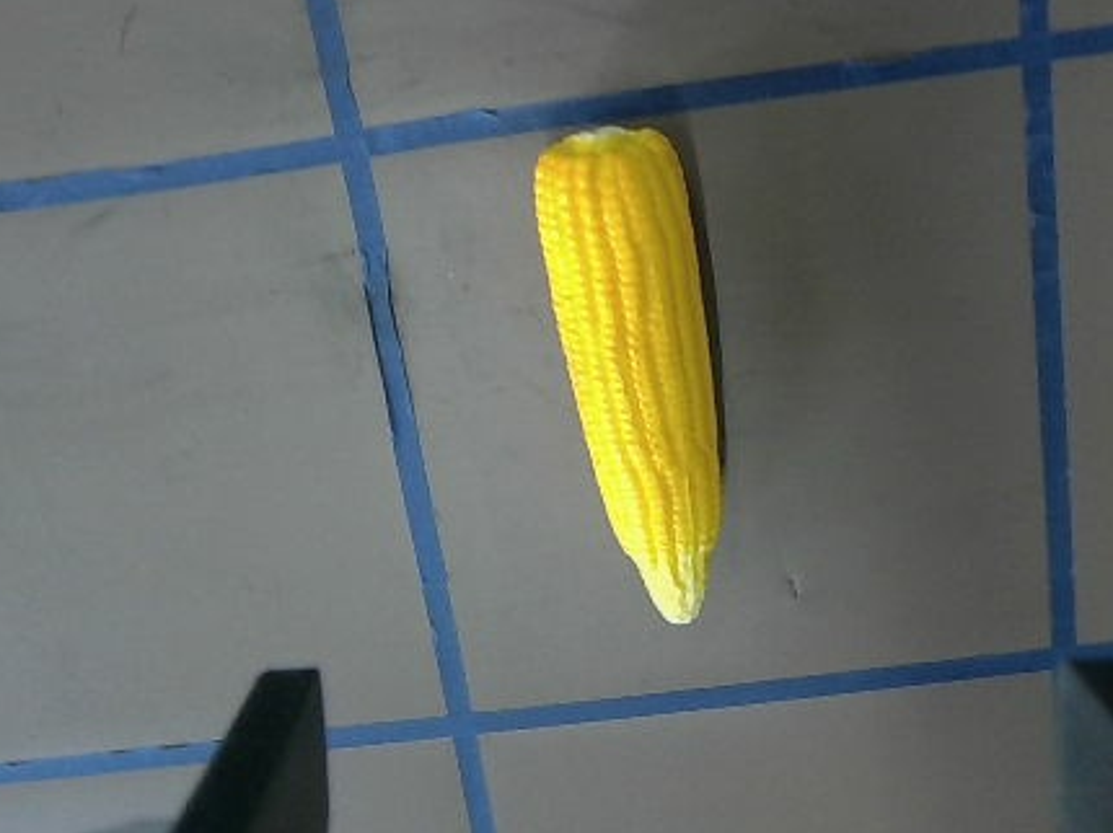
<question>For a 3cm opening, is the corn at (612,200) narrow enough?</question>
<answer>No.</answer>
